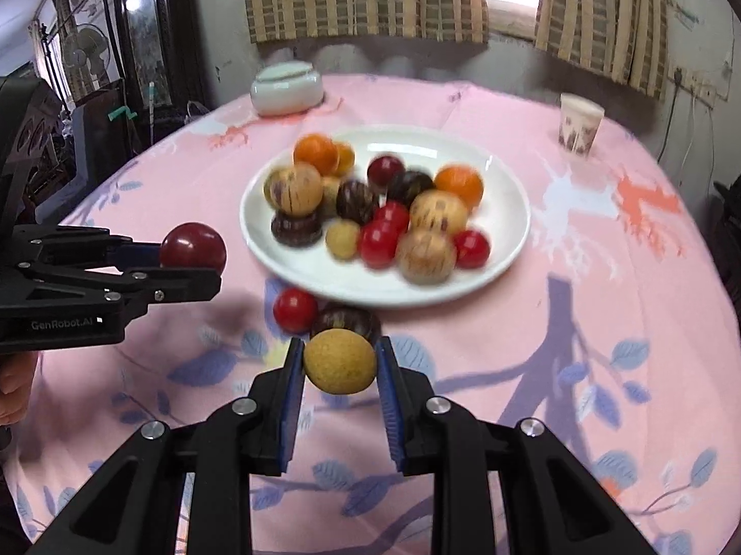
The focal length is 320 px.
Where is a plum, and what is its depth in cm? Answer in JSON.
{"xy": [192, 246], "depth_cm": 15.9}
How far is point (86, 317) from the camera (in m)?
0.088
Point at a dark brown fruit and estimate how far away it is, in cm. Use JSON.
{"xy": [347, 320], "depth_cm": 19.0}
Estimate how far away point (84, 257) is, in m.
0.143
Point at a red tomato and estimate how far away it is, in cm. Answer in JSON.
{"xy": [294, 310], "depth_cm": 19.5}
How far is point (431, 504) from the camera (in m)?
0.124
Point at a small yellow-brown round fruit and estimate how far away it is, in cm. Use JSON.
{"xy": [340, 361], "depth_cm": 10.9}
